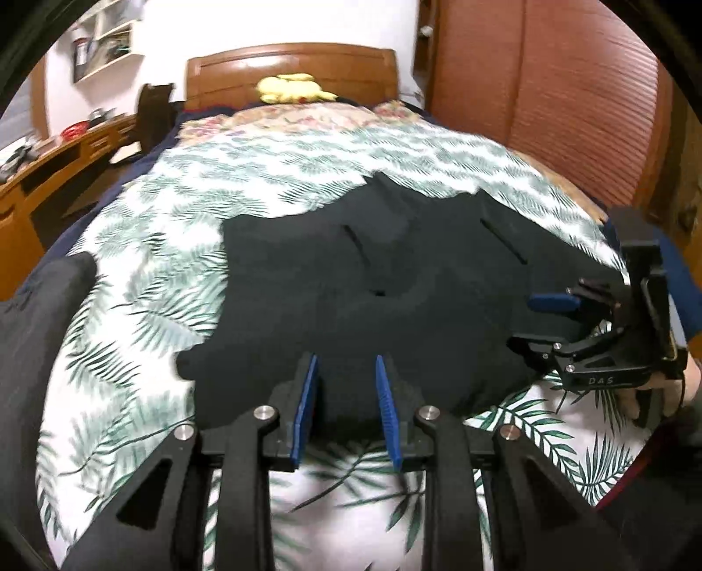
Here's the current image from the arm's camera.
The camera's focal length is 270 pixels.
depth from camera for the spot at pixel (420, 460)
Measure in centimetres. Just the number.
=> 6.2
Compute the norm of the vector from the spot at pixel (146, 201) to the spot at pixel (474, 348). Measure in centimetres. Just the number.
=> 62.5
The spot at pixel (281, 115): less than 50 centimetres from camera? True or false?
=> False.
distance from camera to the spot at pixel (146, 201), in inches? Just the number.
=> 17.0
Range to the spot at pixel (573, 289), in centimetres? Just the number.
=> 20.6
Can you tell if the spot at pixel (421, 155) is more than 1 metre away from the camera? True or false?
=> False.
